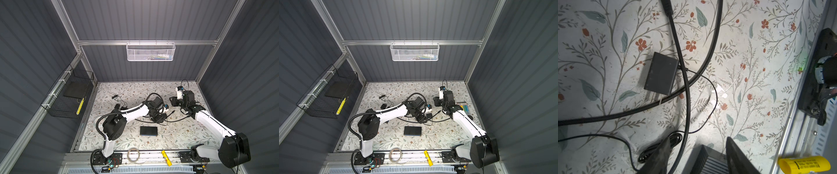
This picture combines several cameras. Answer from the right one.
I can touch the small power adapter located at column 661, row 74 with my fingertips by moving 47 millimetres to the left, 44 millimetres up and 63 millimetres forward.
